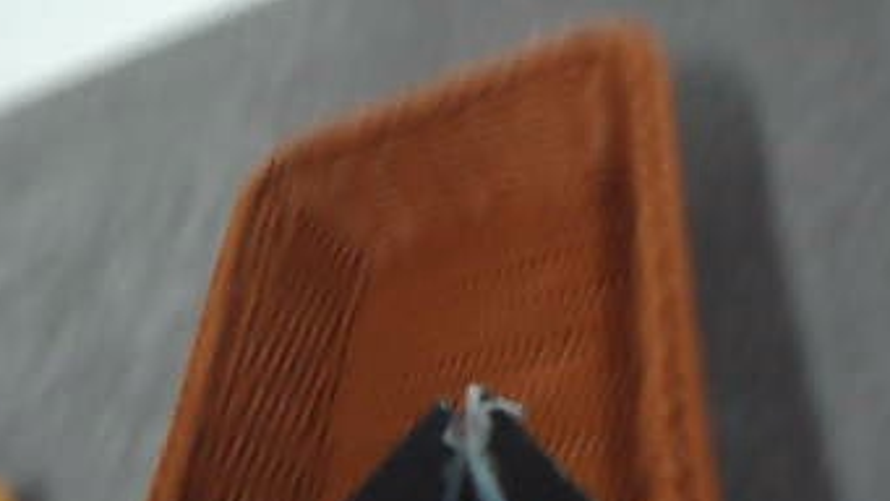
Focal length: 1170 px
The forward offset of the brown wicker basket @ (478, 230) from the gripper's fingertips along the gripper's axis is 34.0 cm.
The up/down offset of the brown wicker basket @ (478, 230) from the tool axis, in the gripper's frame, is 11.7 cm down.
